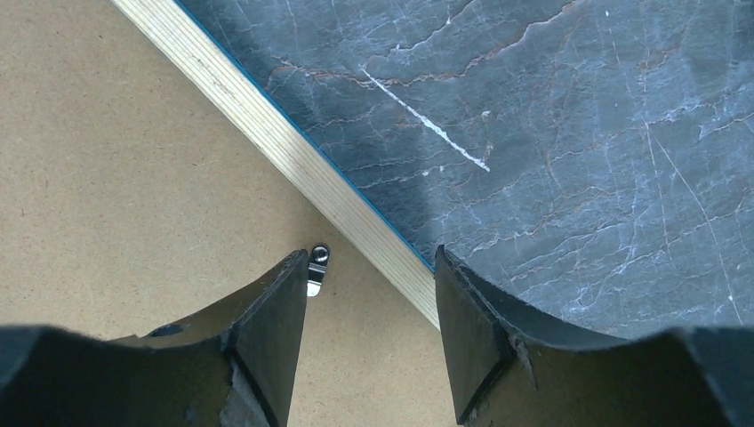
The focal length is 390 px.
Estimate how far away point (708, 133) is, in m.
0.174
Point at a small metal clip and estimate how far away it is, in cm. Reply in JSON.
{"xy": [320, 253], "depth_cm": 15.5}
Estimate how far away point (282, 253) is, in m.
0.152
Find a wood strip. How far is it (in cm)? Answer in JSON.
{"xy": [168, 27], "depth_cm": 12.9}
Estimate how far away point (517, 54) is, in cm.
15.6
